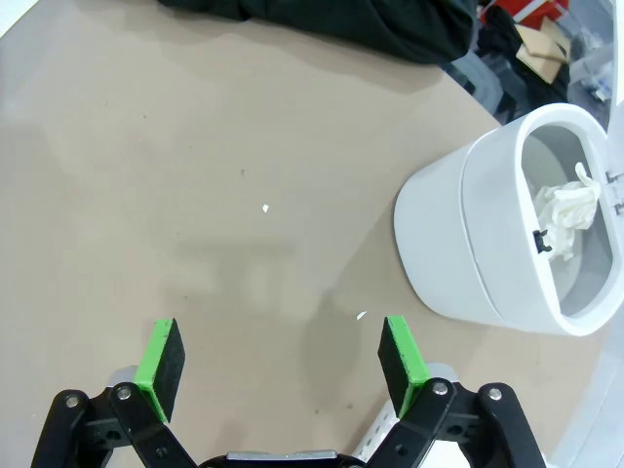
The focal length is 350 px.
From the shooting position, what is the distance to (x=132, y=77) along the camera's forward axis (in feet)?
0.76

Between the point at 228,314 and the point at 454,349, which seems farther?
the point at 454,349

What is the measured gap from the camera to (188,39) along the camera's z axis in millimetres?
246

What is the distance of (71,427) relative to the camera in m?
0.07

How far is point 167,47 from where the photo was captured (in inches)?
9.49

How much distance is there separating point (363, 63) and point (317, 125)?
78 mm

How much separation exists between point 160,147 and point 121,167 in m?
0.03

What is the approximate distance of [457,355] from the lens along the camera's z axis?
0.28m

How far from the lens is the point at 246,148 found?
9.84 inches

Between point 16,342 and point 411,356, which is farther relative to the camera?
point 16,342

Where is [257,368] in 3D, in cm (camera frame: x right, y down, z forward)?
(-3.9, 8.9, 23.8)

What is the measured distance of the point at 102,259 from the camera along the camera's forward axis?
219mm

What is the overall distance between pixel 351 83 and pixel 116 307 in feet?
0.83

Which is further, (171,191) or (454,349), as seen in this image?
(454,349)

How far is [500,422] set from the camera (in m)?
0.08

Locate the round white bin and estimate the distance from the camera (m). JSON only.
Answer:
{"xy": [459, 253], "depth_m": 0.197}

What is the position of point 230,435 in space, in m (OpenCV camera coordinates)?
(-0.060, 0.141, 0.229)

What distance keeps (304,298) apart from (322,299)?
0.01m
